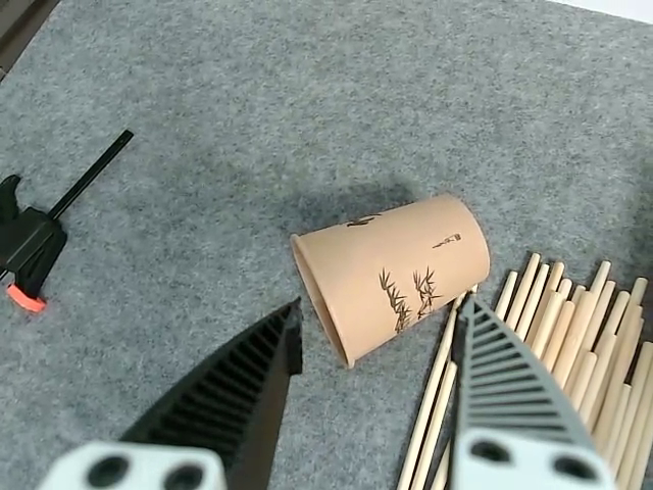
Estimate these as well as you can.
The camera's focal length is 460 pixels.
Point 417,22 sits three hundred forty millimetres from the camera.
As for point 523,159 and point 133,457, the farther away is point 523,159.
Looking at point 129,38 and point 313,164, the camera sits closer to point 313,164.
The scene depth at point 219,370 is one hundred two millimetres.
Measured from the camera, point 170,417 is eighty-six millimetres away.
The straight-line distance between point 170,417 and point 313,164 is two hundred forty millimetres.
